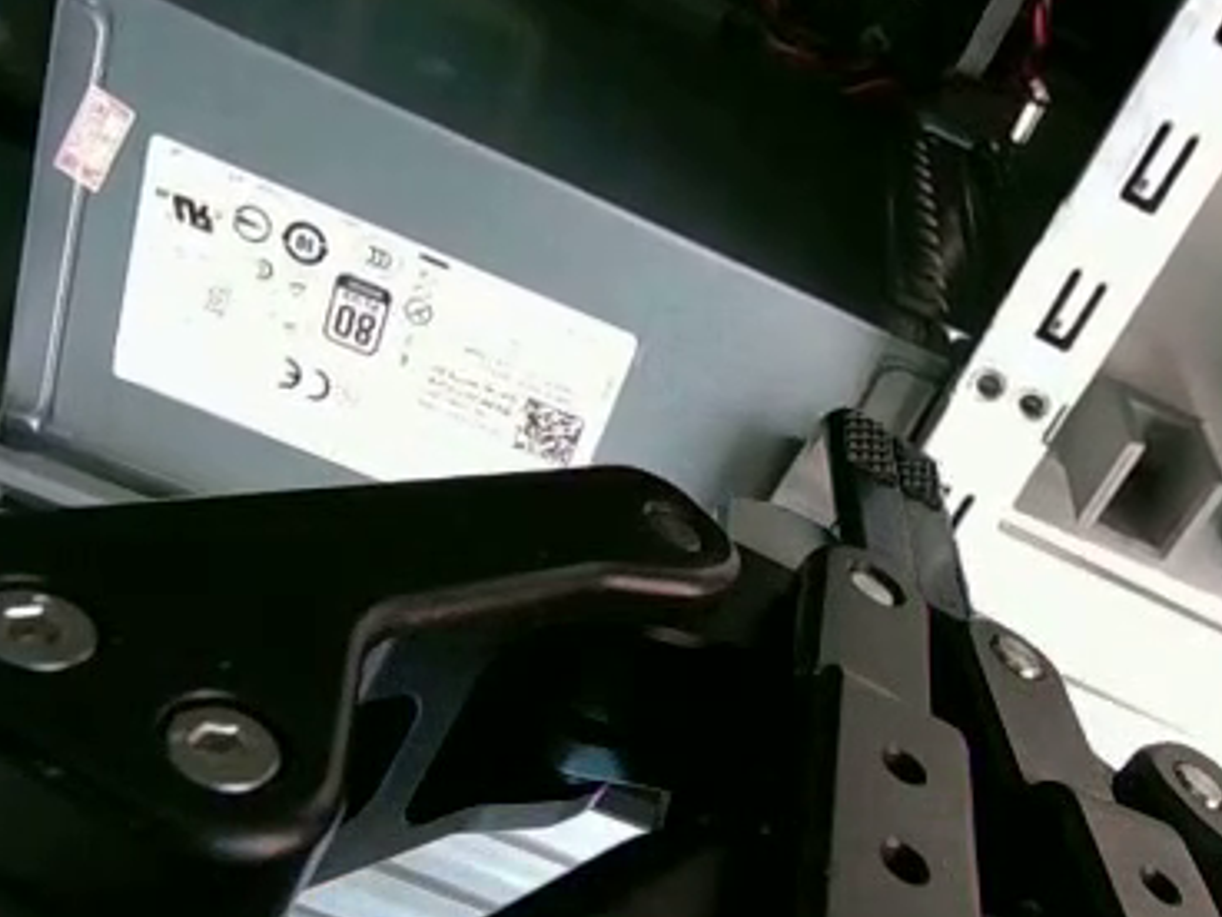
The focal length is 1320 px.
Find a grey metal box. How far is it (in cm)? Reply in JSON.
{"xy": [562, 161], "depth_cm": 20.1}
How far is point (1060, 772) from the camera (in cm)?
11.1
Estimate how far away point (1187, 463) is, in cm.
35.7
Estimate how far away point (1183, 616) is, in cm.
41.7
